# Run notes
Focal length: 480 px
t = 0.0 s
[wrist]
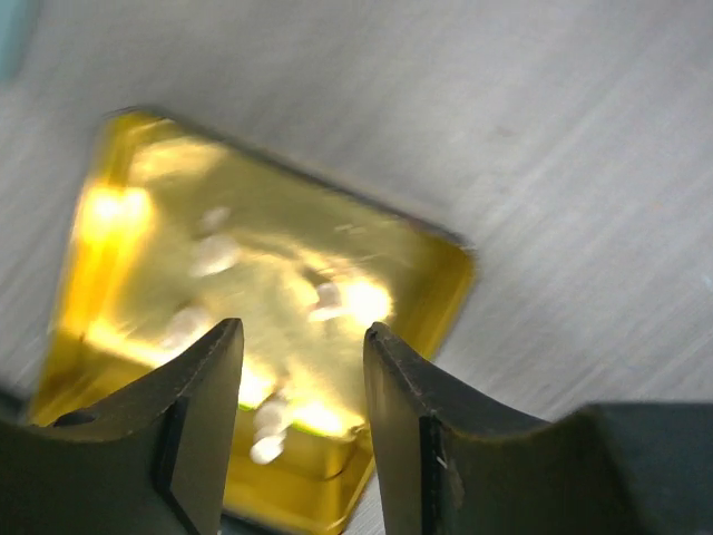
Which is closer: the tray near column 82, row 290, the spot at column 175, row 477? The spot at column 175, row 477, by the look of it.
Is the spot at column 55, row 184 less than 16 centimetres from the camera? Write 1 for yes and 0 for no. 0
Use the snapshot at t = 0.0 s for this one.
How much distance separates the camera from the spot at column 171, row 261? It's roughly 25.7 centimetres from the lens.
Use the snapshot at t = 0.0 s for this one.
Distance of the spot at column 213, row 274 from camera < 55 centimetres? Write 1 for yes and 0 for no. 1
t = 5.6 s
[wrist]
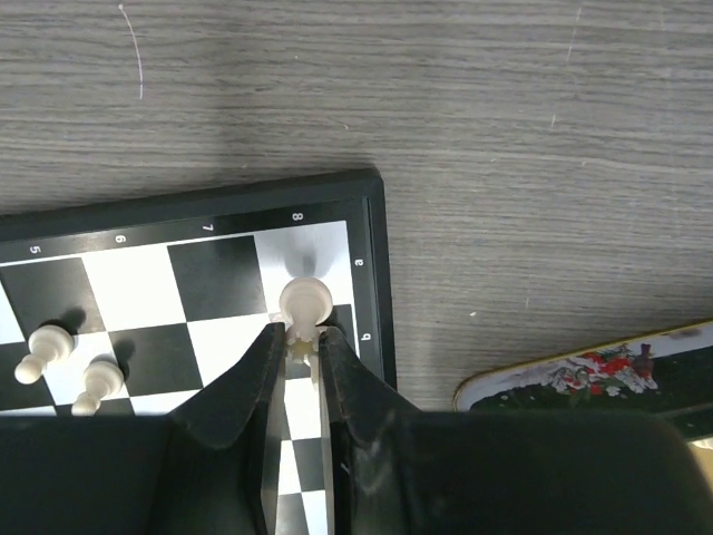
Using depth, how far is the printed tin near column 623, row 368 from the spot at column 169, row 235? It comes to 18.5 centimetres.
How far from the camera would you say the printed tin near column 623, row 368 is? I'd say 20.5 centimetres.
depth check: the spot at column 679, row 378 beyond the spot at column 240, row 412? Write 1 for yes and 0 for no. 1
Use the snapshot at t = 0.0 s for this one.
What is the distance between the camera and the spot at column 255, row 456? Approximately 27.6 centimetres.
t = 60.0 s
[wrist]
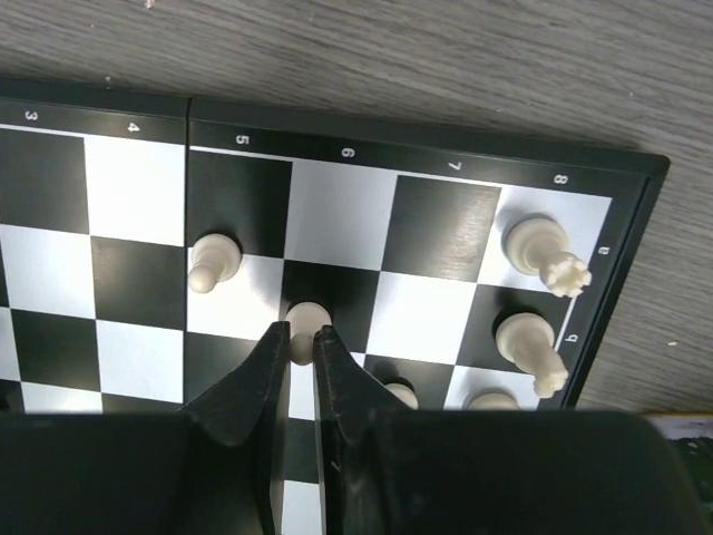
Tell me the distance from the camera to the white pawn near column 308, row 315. Estimated at 15.4 centimetres.
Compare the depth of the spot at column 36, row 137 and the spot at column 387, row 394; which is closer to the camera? Going with the spot at column 387, row 394.
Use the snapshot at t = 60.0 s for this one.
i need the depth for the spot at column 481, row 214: It's about 15.2 centimetres away.
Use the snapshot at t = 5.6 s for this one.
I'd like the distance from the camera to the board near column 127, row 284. Close to 17.0 centimetres.
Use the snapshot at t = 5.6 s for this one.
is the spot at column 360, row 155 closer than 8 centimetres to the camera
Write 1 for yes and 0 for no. 0
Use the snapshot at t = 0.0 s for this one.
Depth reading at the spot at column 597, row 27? The camera is 24.3 centimetres from the spot at column 597, row 27.
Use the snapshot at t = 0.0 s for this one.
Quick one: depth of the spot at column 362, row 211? Approximately 25.6 centimetres.
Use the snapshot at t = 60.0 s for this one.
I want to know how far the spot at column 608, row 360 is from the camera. The camera is 19.2 centimetres from the spot at column 608, row 360.
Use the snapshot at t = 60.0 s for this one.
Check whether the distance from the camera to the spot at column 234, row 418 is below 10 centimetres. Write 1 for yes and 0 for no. 1
